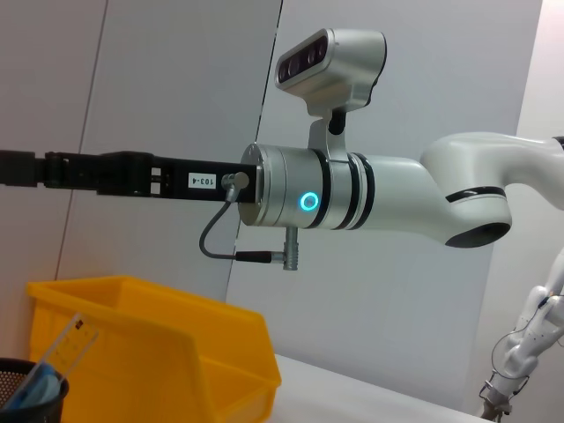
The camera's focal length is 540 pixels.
Query: What's the depth to pixel (241, 387)?
Result: 54.8 cm
Query: What's the camera's distance to pixel (59, 96)?
Result: 49.6 cm
Query: In this picture, how far from the camera is pixel (557, 237)?
Result: 219.2 cm
Query: Can you tell how far pixel (177, 401) is from the camera?
Result: 44.0 cm
